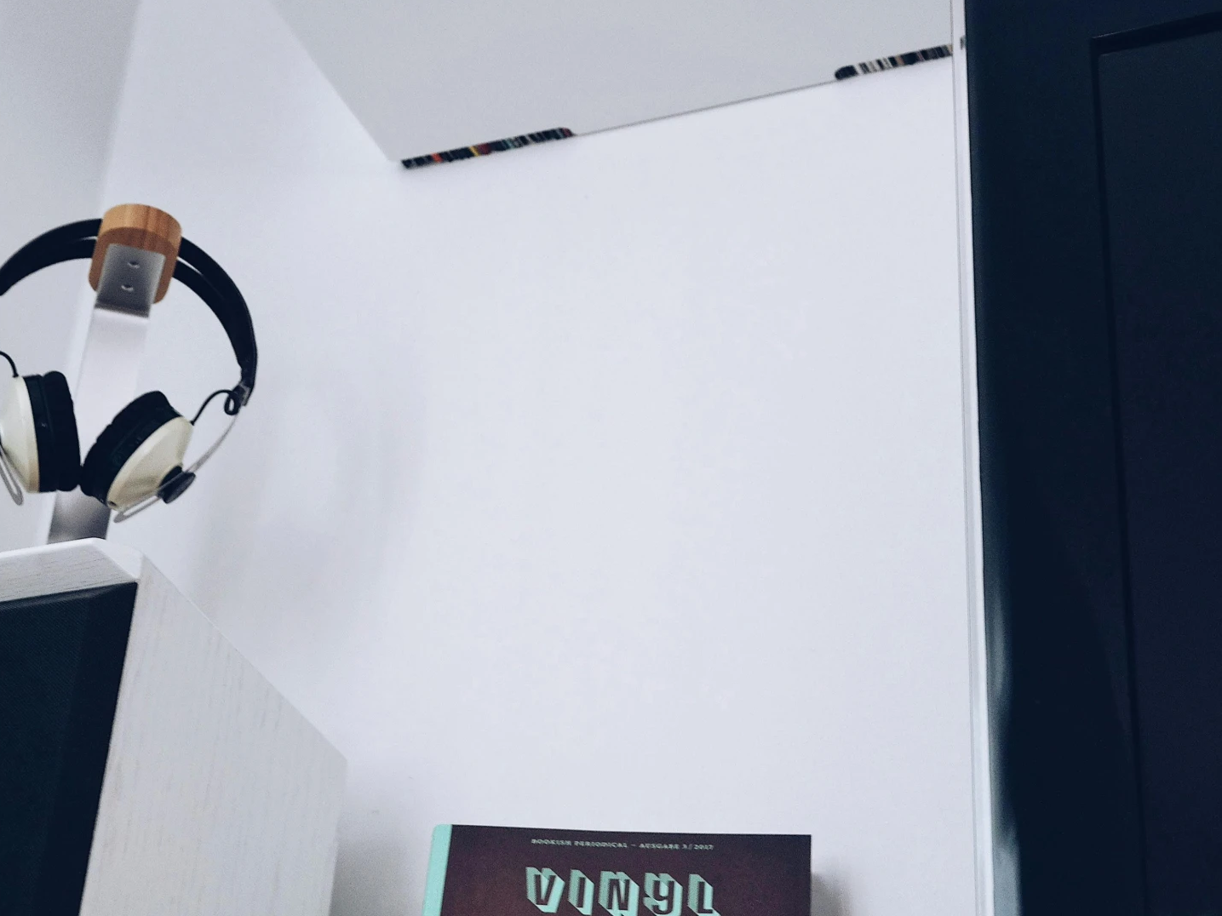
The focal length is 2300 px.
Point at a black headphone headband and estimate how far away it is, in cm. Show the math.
Pixel: (181, 272)
Endpoints: (7, 257), (253, 320)
Span in pixels = √((253 - 7)² + (320 - 257)²) = 254 px
Actual span ≈ 16.6 cm
Distance from the camera = focal length × actual span / span in pixels = 2300 × 16.6 / 254 = 150.3 cm
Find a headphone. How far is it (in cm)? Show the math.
Pixel: (135, 426)
Endpoints: (0, 479), (232, 281)
Span in pixels = √((232 - 0)² + (479 - 281)²) = 305 px
Actual span ≈ 18.5 cm
Distance from the camera = focal length × actual span / span in pixels = 2300 × 18.5 / 305 = 139.5 cm
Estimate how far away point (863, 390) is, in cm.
145.1
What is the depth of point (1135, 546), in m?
1.00
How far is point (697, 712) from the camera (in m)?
1.41
